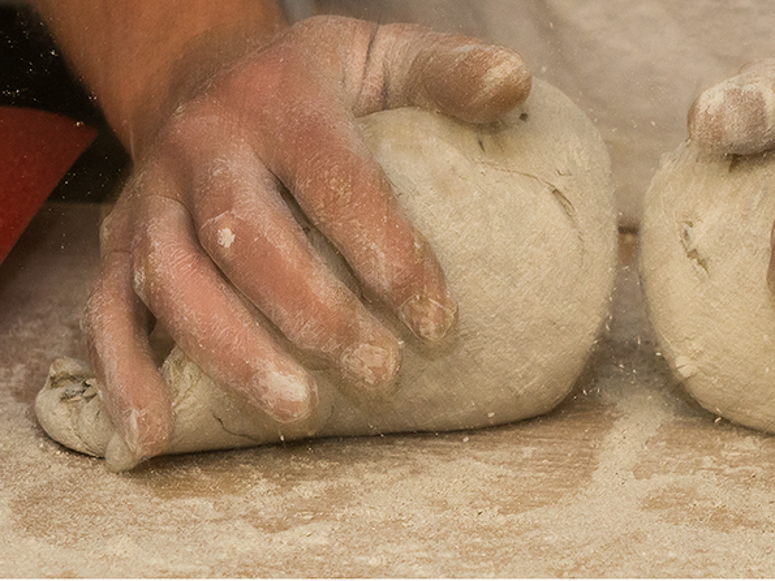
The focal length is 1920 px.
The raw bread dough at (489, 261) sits 63.5 centimeters from the camera.
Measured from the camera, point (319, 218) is 60.6 centimeters away.
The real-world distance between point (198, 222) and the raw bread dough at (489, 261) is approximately 9.5 centimeters.
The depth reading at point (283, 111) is 62.0 centimeters.
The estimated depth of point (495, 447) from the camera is 64.8 centimeters.
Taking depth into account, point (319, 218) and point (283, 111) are 3.9 centimeters apart.
